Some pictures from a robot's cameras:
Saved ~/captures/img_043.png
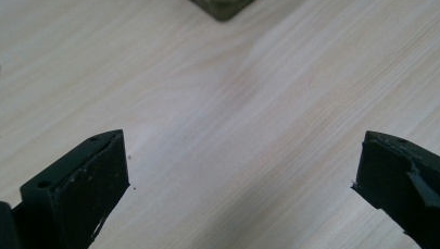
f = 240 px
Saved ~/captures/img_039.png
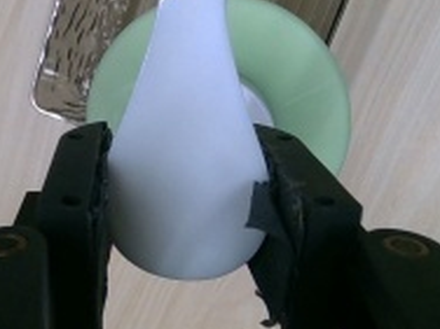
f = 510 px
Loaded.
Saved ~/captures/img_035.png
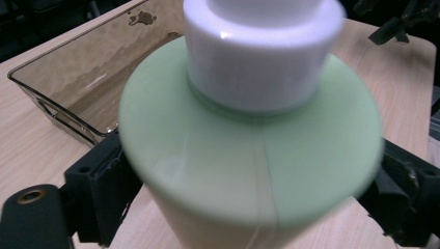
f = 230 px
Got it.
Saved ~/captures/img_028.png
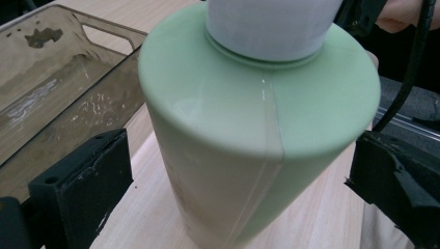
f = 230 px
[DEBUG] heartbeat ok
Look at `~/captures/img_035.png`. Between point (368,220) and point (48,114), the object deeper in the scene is point (48,114).
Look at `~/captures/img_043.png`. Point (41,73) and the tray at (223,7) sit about 174 mm from each other.
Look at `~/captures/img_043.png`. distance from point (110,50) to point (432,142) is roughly 263 mm
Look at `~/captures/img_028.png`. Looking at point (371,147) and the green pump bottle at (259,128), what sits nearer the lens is the green pump bottle at (259,128).
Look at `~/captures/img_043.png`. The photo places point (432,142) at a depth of 156 mm.
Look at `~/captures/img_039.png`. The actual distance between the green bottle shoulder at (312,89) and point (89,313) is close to 106 mm.
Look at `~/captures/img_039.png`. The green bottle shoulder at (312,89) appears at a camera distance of 162 mm.
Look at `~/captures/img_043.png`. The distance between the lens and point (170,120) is 183 mm.
